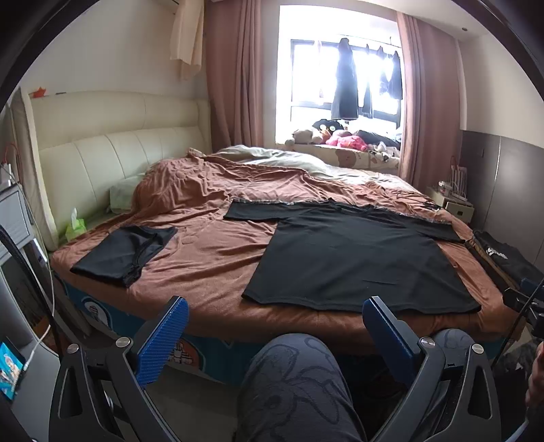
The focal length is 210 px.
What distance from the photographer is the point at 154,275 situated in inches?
16.69

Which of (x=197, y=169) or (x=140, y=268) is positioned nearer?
(x=140, y=268)

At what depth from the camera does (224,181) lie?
44.85 inches

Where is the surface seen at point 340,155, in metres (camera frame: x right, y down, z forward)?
(0.676, -0.791, 1.878)

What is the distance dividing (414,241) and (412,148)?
59.04 inches

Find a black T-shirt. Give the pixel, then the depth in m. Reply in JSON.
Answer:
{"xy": [353, 258], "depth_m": 0.523}

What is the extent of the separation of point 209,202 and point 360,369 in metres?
0.829

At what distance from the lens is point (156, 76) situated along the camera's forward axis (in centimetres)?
111.3

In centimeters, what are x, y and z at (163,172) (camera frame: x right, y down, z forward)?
(-50.4, -28.6, 83.3)

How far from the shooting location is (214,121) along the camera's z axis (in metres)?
1.876

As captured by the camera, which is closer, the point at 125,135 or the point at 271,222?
the point at 271,222

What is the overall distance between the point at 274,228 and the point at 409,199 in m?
0.933

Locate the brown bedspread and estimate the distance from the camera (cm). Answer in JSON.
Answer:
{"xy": [210, 251], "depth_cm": 54.5}

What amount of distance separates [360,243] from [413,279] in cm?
21.4

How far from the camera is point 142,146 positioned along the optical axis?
101.7cm

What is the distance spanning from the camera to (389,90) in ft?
5.440

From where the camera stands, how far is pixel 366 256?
53.2cm

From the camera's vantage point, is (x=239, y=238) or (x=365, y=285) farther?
(x=239, y=238)

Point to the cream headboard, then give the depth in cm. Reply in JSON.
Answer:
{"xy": [102, 159], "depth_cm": 71.5}

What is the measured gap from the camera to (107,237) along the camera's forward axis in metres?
0.539

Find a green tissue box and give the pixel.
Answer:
(78, 230)

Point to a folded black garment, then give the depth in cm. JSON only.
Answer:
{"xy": [125, 251], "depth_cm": 49.3}
